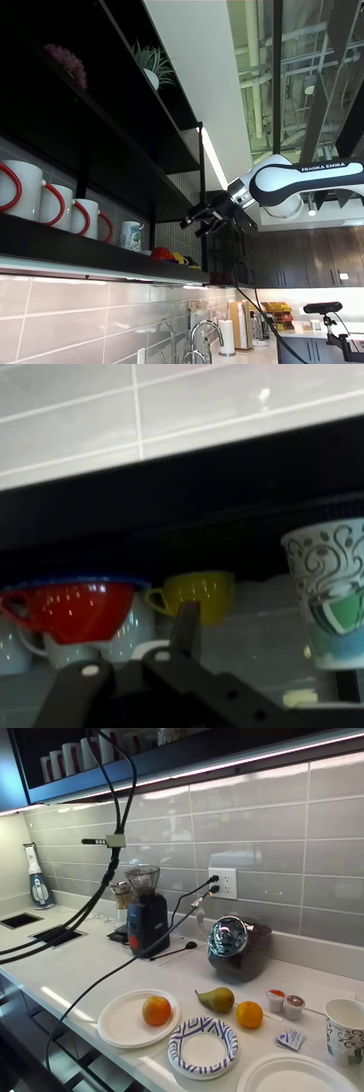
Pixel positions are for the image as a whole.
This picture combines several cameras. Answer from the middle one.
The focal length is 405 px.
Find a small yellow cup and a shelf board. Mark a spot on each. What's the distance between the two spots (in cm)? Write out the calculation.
Small yellow cup: at (210, 593), depth ~ 49.4 cm
Shelf board: at (210, 494), depth ~ 26.3 cm
Difference in the image plane ~ 8.2 cm
Depth difference = 49.4 - 26.3 = 23.1 cm
Total distance = sqrt(difference in the image plane**2 + depth difference**2) = sqrt(8.2**2 + 23.1**2) = 24.5 cm
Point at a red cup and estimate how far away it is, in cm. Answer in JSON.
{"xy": [78, 613], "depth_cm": 34.5}
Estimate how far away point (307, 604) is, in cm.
32.1
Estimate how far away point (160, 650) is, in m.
0.116
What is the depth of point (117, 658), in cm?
53.8
